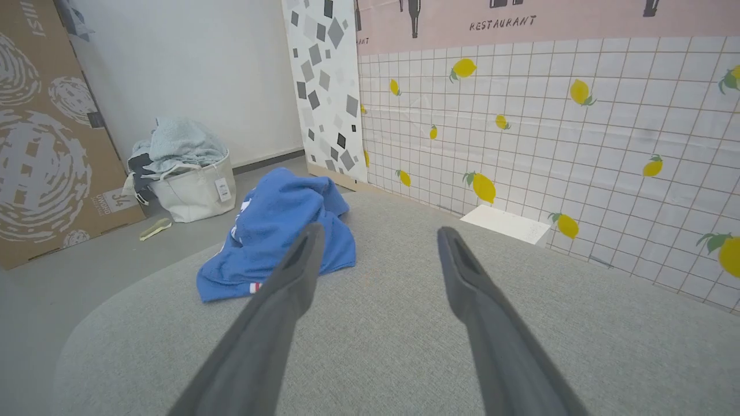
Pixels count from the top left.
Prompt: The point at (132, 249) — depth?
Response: 108.7 centimetres.

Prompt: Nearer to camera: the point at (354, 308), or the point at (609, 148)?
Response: The point at (354, 308).

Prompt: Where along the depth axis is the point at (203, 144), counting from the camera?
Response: 120.6 centimetres.

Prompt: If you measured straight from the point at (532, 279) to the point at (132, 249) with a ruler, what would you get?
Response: 135.5 centimetres.

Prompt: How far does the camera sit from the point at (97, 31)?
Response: 111.3 centimetres.

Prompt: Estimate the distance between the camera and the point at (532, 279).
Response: 28.2 centimetres.

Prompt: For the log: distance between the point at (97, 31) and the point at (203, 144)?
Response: 63.3 centimetres.

